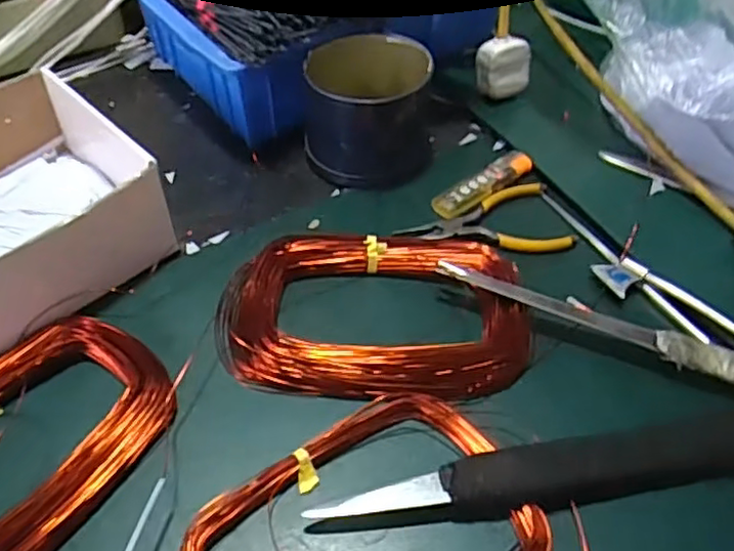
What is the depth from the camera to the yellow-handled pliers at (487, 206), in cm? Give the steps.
Opposite edges: (410, 236), (575, 236)
True span parallel to the image plane ≈ 11.9 cm
Span in pixels = 575 - 410 = 165 px
Focal length ≈ 660 px
Depth = focal length × true span / span in pixels = 660 × 11.9 / 165 = 47.6 cm
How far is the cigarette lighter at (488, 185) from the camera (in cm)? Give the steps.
Opposite edges: (435, 213), (528, 156)
True span parallel to the image plane ≈ 8.2 cm
Span in pixels = √((528 - 435)² + (213 - 156)²) = 109 px
Depth = focal length × true span / span in pixels = 660 × 8.2 / 109 = 49.7 cm
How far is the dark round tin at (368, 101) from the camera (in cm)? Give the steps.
Opposite edges: (368, 34), (368, 188)
True span parallel to the image plane ≈ 12.1 cm
Span in pixels = 188 - 34 = 154 px
Depth = focal length × true span / span in pixels = 660 × 12.1 / 154 = 51.9 cm
